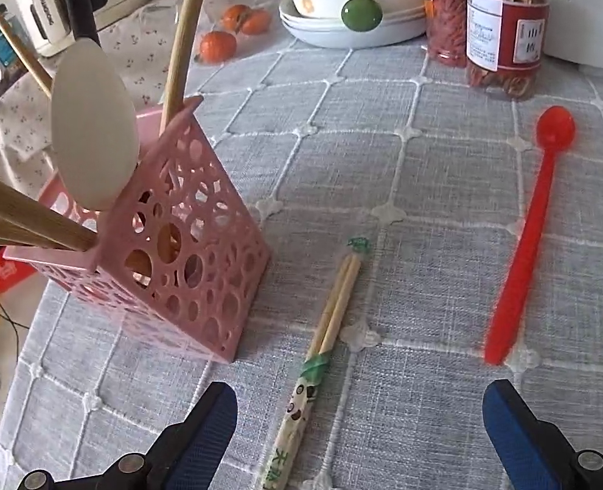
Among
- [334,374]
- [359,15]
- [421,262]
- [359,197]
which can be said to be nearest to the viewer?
[334,374]

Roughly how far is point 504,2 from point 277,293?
0.22m

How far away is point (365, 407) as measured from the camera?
0.463 ft

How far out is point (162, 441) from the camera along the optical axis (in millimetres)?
80

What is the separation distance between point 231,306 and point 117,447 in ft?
0.33

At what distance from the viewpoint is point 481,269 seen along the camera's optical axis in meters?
0.16

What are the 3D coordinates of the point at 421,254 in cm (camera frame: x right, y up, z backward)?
(5.8, -0.4, -17.6)

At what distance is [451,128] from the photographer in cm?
22.5

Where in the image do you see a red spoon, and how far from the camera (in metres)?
[530, 230], 0.161 metres

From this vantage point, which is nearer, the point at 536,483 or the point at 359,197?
the point at 536,483

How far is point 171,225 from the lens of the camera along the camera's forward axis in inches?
5.22

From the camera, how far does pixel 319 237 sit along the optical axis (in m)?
0.20

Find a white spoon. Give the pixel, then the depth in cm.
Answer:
(95,126), 9.0 cm

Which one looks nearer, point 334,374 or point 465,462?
point 465,462

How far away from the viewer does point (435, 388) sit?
0.451 feet

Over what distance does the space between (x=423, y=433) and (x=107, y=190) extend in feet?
0.46

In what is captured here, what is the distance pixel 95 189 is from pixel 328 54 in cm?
29.4

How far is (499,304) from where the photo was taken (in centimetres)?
14.8

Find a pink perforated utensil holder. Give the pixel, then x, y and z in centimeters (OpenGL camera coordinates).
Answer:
[165, 248], at (-5.0, 0.0, -13.0)

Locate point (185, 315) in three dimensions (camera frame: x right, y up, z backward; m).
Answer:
(-0.046, -0.026, -0.141)
